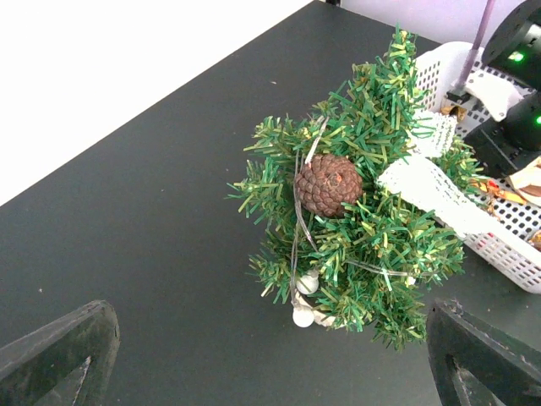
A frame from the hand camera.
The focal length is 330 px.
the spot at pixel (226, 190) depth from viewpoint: 52 centimeters
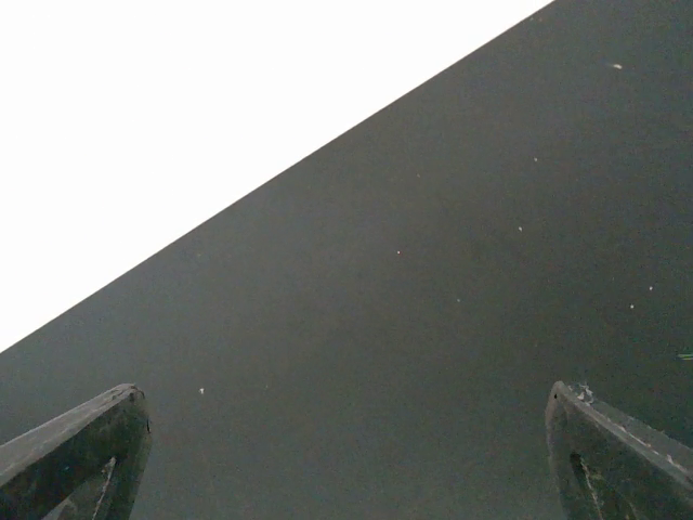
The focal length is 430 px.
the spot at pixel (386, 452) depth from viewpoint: 30 centimeters
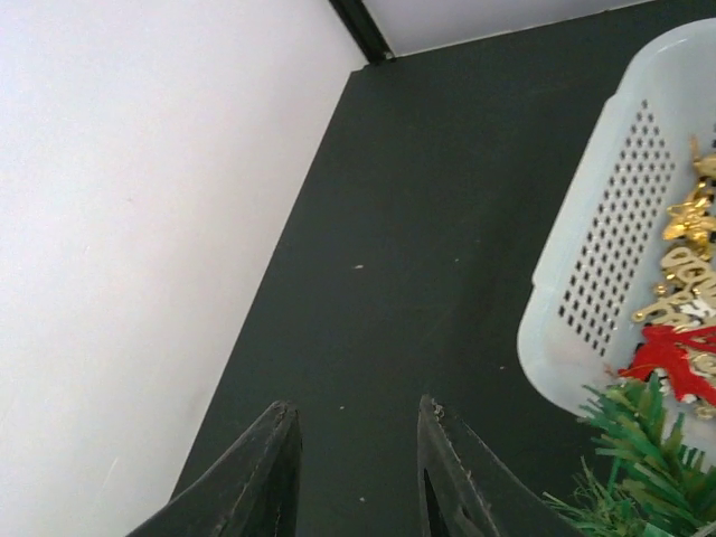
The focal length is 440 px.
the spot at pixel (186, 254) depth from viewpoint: 48 centimeters
